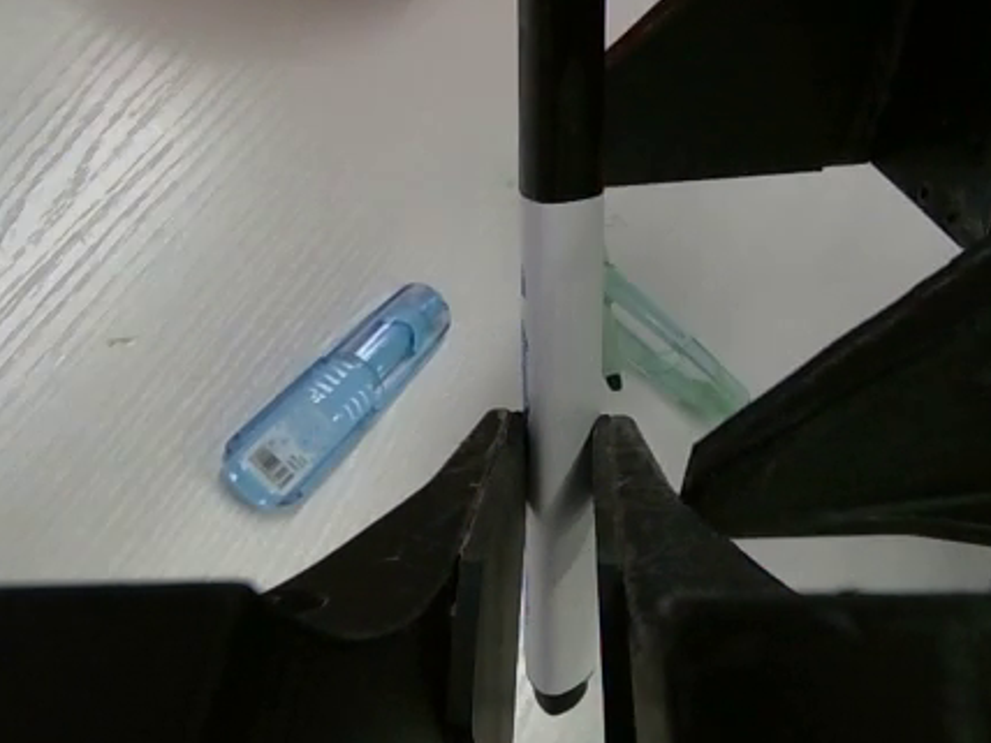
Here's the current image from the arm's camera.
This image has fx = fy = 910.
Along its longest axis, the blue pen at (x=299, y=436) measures 8.7 cm.
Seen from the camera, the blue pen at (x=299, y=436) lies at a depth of 26.3 cm.
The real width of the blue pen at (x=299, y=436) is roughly 2.3 cm.
